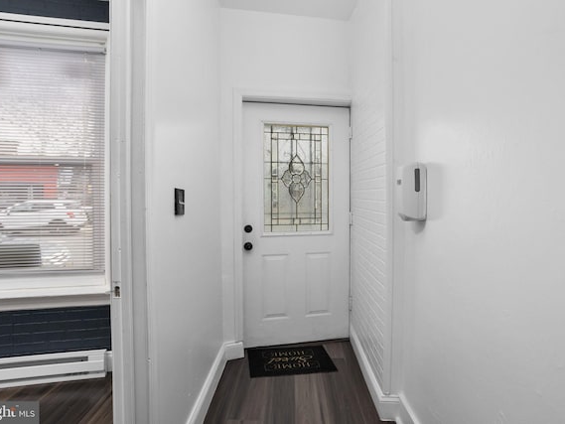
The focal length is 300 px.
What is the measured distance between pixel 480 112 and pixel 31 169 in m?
2.49

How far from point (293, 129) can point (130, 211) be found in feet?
5.41

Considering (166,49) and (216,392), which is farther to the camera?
(216,392)

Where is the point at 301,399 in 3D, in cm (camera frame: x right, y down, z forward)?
(11, 112, 176)

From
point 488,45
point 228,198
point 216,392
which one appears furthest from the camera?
point 228,198

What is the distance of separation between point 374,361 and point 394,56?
5.76 feet

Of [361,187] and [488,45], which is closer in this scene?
[488,45]

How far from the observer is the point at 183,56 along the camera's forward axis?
144 centimetres

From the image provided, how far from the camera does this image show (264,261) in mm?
2384

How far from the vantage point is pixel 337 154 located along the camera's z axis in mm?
2453

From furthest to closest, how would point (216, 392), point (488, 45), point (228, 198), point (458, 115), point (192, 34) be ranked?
point (228, 198) → point (216, 392) → point (192, 34) → point (458, 115) → point (488, 45)

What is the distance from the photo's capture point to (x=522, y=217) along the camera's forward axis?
2.61 feet

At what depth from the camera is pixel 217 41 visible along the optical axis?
2.15 metres

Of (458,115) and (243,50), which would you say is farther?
(243,50)

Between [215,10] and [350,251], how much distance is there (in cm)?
207

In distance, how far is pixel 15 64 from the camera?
6.37ft

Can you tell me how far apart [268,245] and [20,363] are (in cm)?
180

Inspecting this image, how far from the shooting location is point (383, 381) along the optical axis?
1631 millimetres

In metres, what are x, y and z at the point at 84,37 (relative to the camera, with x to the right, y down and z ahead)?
(-1.29, -1.15, 1.97)

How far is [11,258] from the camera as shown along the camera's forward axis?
1.97m

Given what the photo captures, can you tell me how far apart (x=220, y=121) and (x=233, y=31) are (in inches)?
27.2

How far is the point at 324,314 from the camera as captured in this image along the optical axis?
8.11 feet

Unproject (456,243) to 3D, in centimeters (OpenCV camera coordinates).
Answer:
(65, 12, 110)
